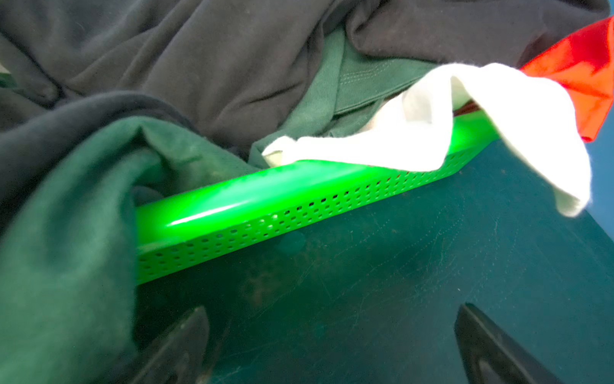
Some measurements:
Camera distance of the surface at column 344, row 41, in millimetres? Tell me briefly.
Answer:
158 millimetres from the camera.
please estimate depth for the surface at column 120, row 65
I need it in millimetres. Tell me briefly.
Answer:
Around 168 millimetres.
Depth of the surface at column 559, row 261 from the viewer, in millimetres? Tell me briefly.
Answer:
Somewhere near 179 millimetres.
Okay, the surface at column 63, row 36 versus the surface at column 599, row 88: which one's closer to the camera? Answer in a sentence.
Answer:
The surface at column 599, row 88 is closer to the camera.
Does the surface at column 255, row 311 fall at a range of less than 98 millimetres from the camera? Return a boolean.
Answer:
False
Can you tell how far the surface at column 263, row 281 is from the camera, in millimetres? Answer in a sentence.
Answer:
Its depth is about 171 millimetres.
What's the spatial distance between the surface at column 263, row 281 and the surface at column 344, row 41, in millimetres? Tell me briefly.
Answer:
Close to 153 millimetres.
